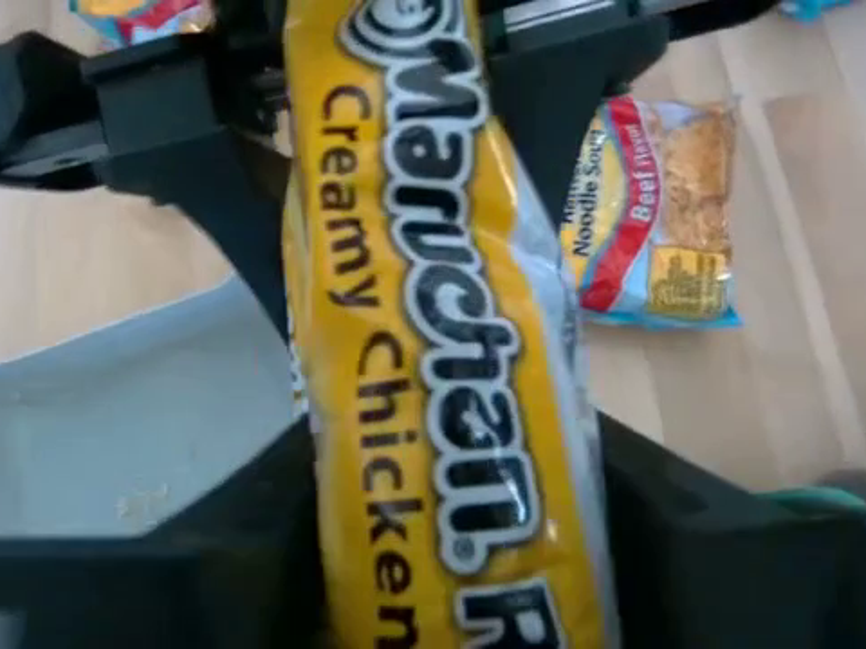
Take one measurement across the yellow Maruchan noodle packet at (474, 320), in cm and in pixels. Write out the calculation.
True size: about 3.7 cm
Opposite edges: (294, 346), (575, 306)
Size in pixels = sqrt((575 - 294)^2 + (346 - 306)^2) = 284 px
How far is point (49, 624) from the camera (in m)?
0.037
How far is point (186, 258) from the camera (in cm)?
32.8
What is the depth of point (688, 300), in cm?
27.2
